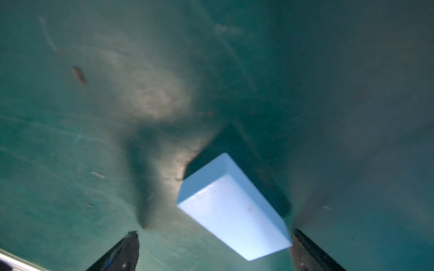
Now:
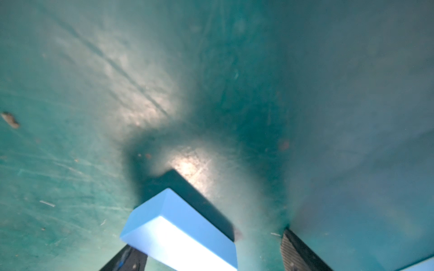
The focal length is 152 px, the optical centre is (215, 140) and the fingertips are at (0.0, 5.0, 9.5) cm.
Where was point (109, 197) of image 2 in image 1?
[158, 166]
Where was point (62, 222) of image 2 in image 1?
[109, 197]
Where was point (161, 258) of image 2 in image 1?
[214, 228]
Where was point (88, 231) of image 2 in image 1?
[134, 208]
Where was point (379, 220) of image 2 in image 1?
out of view
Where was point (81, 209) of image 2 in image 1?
[131, 180]
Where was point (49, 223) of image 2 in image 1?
[96, 198]
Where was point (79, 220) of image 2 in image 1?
[126, 194]
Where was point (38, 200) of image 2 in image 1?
[90, 171]
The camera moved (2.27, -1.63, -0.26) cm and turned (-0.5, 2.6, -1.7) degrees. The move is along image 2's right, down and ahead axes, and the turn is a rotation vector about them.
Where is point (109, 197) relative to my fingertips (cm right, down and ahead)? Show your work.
Match in image 1: (158, 166)
Lens distortion: small
With the camera's turn undone = (158, 166) rotated by (0.5, -2.6, 1.7) degrees = (149, 163)
Disparity in x = 149 - 109 = 40 px
Pixels from centre = 149 - 215 = -66 px
Depth = (focal length · move right - pixels from centre · move ahead) / disparity = (152 · 2.27 - (-66) · (-0.26)) / 40 = (345.04 - 17.16) / 40 = 327.88 / 40 = 8.2 cm
Right of the camera ≈ -5.7 cm
Down from the camera ≈ 2.8 cm
From the fingertips = (right, down, depth) - fingertips = (-5.7, 2.8, 8.2) - (0.0, 5.0, 9.5) = (-5.7, -2.2, -1.3) cm
Between the fingers? no
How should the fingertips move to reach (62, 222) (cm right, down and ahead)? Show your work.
Match in image 1: (109, 197)
Lens distortion: small
With the camera's turn undone = (109, 197) rotated by (0.5, -2.6, 1.7) degrees = (97, 194)
Disparity in x = 97 - 62 = 35 px
Pixels from centre = 97 - 215 = -118 px
Depth = (focal length · move right - pixels from centre · move ahead) / disparity = (152 · 2.27 - (-118) · (-0.26)) / 35 = (345.04 - 30.68) / 35 = 314.36 / 35 = 9.0 cm
Right of the camera ≈ -9.1 cm
Down from the camera ≈ 4.5 cm
From the fingertips = (right, down, depth) - fingertips = (-9.1, 4.5, 9.0) - (0.0, 5.0, 9.5) = (-9.1, -0.5, -0.5) cm
Between the fingers? no
